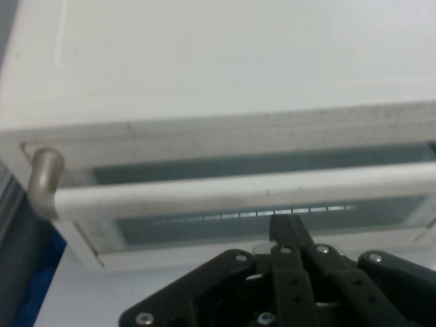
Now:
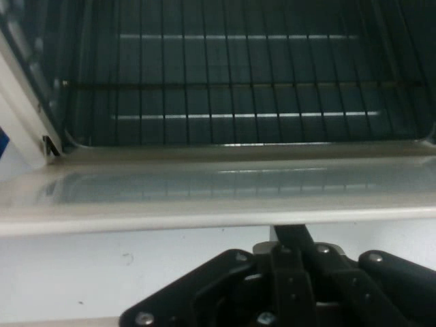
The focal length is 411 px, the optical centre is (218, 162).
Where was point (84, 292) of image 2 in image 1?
out of view
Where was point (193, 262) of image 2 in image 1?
out of view
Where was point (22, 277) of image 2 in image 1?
out of view
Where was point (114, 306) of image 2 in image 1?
out of view
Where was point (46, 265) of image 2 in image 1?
out of view
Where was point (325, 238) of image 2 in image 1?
hidden
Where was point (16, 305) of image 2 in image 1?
out of view
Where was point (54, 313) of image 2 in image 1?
out of view
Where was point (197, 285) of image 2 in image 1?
on the gripper
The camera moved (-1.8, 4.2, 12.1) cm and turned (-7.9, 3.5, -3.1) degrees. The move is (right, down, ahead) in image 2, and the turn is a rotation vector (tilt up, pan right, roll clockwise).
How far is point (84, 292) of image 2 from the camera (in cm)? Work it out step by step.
In image 1: out of view, so can't triangulate
Depth ≈ 37.4 cm
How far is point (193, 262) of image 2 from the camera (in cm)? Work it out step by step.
In image 1: out of view, so can't triangulate
Depth ≈ 39.2 cm
